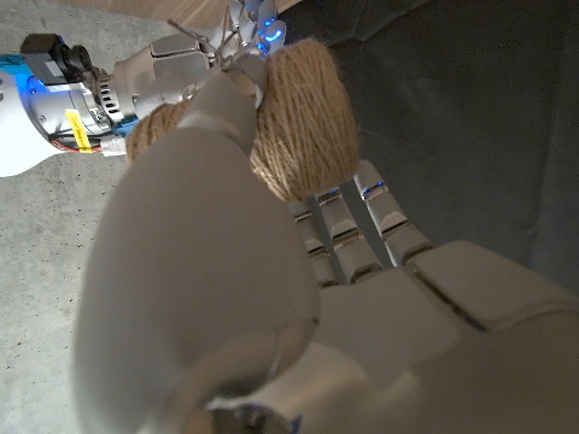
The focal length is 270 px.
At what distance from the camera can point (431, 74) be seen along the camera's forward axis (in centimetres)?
41.0

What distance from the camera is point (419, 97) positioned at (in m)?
0.431

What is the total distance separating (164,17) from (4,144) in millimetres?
602

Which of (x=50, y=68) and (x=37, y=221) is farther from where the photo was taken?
(x=37, y=221)

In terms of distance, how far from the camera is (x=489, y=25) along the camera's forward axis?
34.0 cm

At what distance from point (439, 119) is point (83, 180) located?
0.803m

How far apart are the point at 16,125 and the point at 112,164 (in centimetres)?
53.7

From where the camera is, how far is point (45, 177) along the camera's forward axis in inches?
25.19

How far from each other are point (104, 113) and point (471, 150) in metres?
0.444

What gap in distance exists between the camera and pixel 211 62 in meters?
0.256

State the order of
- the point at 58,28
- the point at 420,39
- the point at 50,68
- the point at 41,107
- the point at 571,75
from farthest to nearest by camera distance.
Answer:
the point at 58,28
the point at 420,39
the point at 571,75
the point at 41,107
the point at 50,68

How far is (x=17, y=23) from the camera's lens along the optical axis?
56.6cm

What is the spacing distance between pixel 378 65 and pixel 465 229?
0.299 m

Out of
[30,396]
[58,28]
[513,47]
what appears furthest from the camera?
[30,396]

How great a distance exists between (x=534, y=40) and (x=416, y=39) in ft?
0.510

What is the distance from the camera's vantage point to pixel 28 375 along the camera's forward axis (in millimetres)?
697

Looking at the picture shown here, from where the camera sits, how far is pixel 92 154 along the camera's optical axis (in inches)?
27.08

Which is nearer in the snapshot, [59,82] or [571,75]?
[59,82]

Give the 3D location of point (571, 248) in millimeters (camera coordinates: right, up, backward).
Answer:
(321, -34, -305)

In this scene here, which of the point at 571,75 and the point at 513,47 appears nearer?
the point at 571,75

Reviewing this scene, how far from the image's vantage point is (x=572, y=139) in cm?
29.1

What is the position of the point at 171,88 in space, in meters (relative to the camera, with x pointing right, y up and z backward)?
(-0.092, 0.093, -0.213)

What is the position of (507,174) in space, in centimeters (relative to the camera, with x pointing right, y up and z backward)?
(28.0, 5.0, -34.6)
